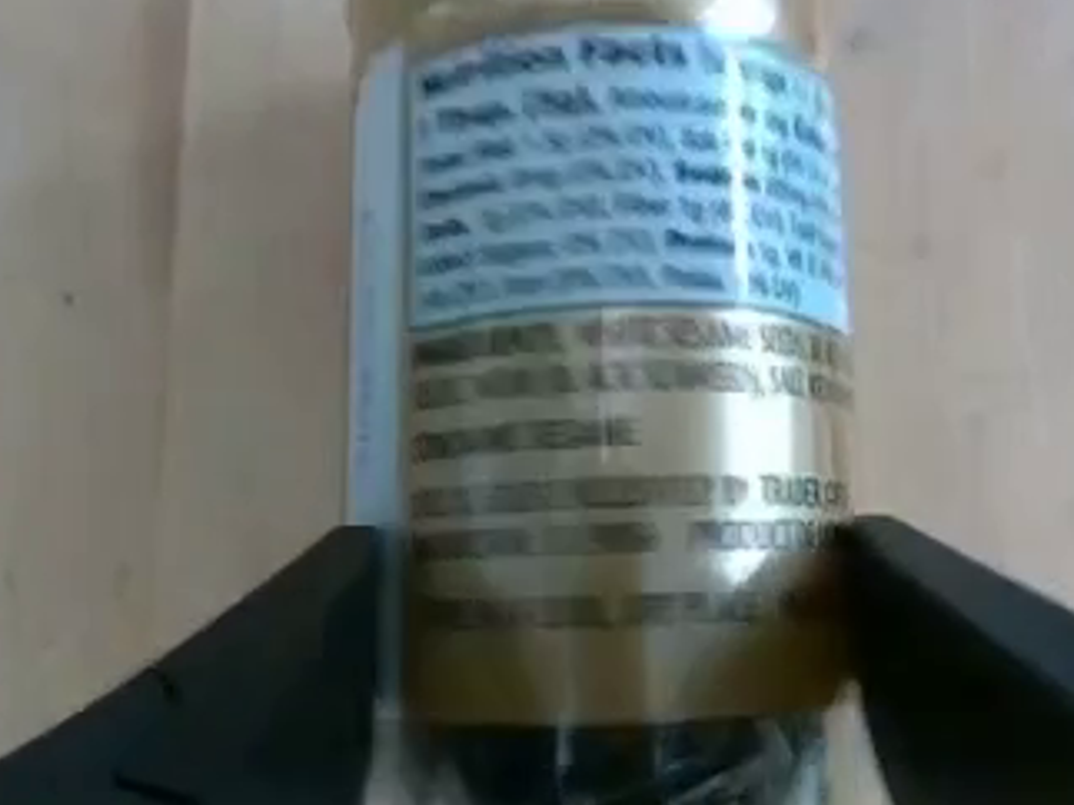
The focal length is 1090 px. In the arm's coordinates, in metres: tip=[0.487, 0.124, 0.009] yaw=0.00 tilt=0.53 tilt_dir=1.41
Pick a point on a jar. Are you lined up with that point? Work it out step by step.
Jar: at (596, 307)
Where the gripper would land: (636, 586)
Error right in the picture ~ -0.007 m
Error up in the picture ~ 0.023 m
Picture right, in the arm's axes = (cos(yaw), sin(yaw)) = (cos(0.00), sin(0.00)) = (1.000, 0.000)
Picture up, in the arm's axes = (-sin(yaw), cos(yaw)) = (0.000, 1.000)
Move = error right * picture right + error up * picture up = -0.007 * (1.000, 0.000) + 0.023 * (0.000, 1.000) = (-0.007, 0.023) m
Goal = tip + move = (0.487, 0.124) + (-0.007, 0.023) = (0.480, 0.147) m
Length of the move = sqrt((-0.007)**2 + 0.023**2) = 0.024 m
Lined up (within 0.02 m)? 0.024 >= 0.02, so no
